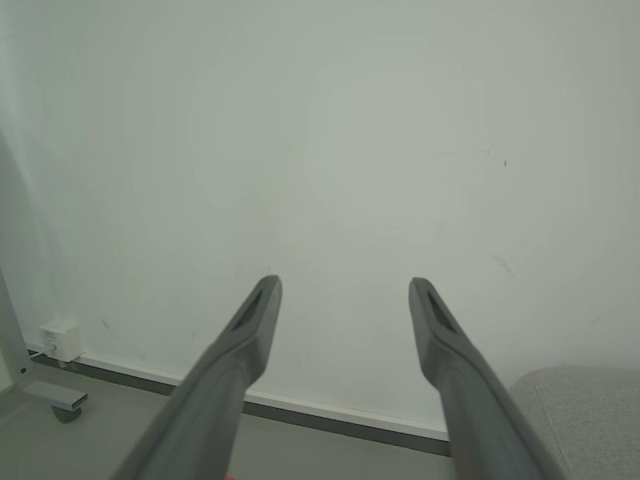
Q: Ranking the spot at pixel (x=21, y=253) and the spot at pixel (x=624, y=269) by distance from the camera, which comes out farther?
A: The spot at pixel (x=21, y=253).
Q: Which one is less deep in the scene, the spot at pixel (x=252, y=401) or the spot at pixel (x=21, y=233)?
A: The spot at pixel (x=252, y=401).
Q: Determine the distance from the spot at pixel (x=569, y=121) to the spot at pixel (x=567, y=141).
A: 27 mm.
Q: Under 340 mm from the camera, the spot at pixel (x=138, y=334)? Answer yes or no.
A: No.
Q: How far is the spot at pixel (x=567, y=141) from me, looking through this camera?
A: 447 mm.
Q: Check whether the distance from the camera to the spot at pixel (x=569, y=121) is below 950 mm. Answer yes or no.
A: Yes.
